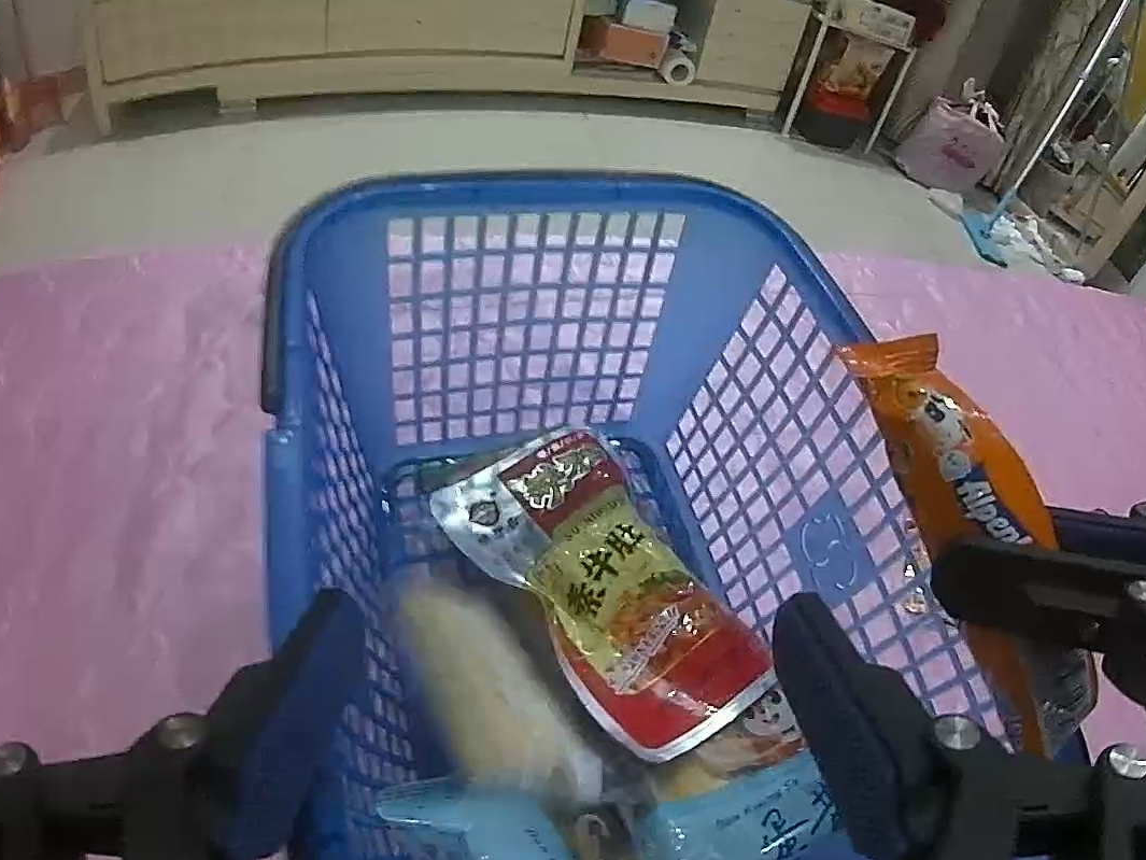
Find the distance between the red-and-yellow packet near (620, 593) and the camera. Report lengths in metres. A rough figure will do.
About 0.23 metres.
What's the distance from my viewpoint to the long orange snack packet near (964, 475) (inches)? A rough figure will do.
It's roughly 5 inches from the lens.
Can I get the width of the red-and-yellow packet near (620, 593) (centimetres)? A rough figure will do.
Just about 5 centimetres.
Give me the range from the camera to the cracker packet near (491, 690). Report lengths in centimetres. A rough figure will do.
18 centimetres.
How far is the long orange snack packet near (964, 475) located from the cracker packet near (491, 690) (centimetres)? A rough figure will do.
I get 14 centimetres.
